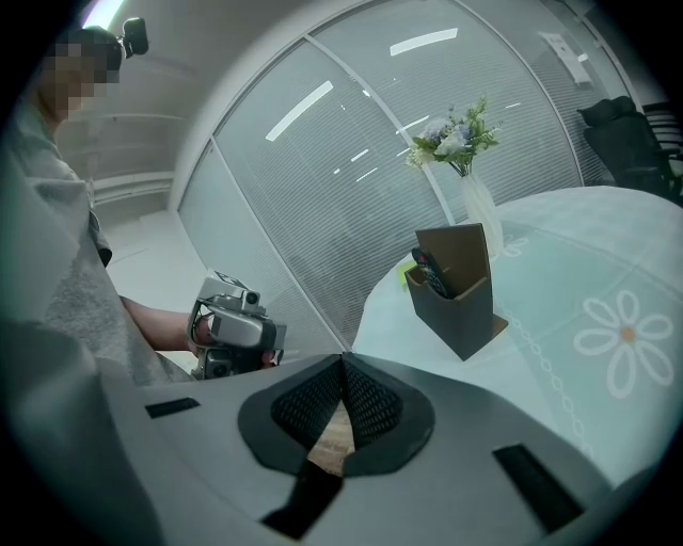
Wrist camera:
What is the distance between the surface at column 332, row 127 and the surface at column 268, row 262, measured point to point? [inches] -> 41.4 inches.
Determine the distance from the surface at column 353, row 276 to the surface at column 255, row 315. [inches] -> 34.6 inches.
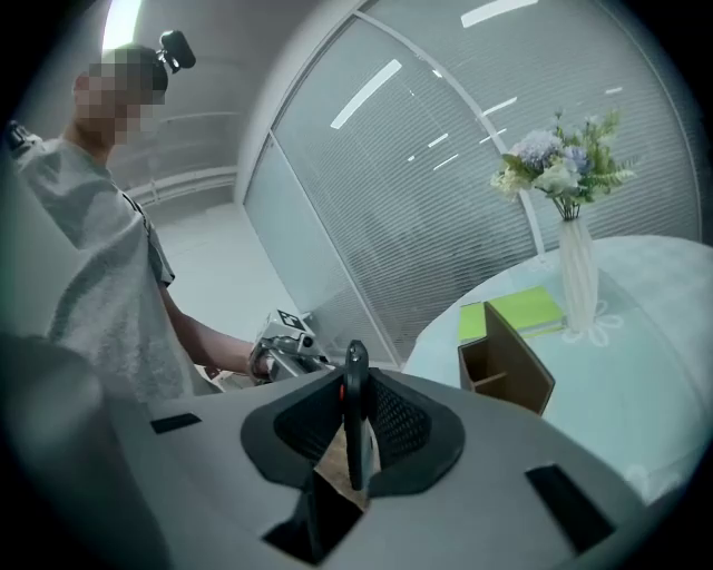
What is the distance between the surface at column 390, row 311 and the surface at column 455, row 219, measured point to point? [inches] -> 28.0 inches.
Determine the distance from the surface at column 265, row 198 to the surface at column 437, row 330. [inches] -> 72.5 inches.
